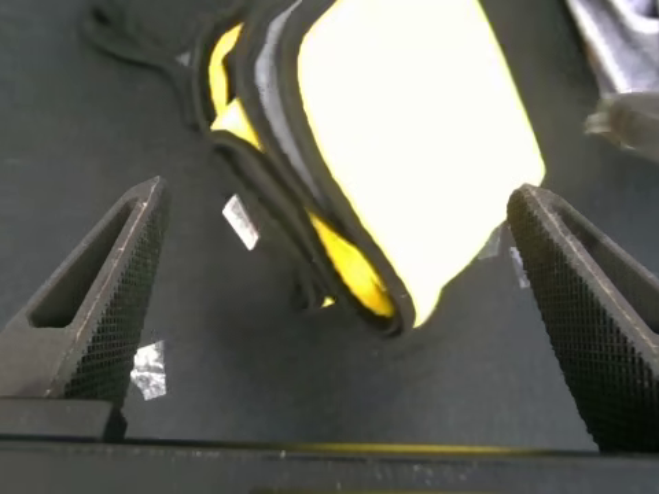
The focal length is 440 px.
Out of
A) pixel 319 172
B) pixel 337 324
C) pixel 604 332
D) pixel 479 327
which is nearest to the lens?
pixel 604 332

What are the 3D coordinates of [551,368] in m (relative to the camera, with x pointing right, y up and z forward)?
(0.141, -0.078, 0.299)

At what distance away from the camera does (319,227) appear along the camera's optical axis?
189 mm

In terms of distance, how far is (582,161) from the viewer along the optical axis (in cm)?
29.8

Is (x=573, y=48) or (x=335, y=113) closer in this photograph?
(x=335, y=113)

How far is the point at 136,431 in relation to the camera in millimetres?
199

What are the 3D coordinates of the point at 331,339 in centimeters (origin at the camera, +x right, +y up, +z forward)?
(0.0, -4.9, 23.5)

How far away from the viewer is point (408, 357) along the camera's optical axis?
0.256 m

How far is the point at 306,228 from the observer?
0.191m

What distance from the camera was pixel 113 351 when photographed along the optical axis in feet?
0.284

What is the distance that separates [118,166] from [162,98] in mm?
37

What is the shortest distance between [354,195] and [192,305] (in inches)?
3.65

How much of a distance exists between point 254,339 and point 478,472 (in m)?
0.174

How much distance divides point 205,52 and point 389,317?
145 millimetres

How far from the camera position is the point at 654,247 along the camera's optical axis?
330mm

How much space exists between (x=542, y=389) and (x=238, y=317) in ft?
0.674

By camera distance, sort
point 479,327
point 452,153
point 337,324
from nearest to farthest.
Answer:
point 452,153 < point 337,324 < point 479,327

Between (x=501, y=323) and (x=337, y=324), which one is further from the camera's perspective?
(x=501, y=323)

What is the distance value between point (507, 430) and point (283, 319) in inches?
6.57

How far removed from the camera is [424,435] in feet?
0.865

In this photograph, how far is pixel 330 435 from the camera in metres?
0.239

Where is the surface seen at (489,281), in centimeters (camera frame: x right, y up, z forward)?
(9.4, -2.1, 27.5)
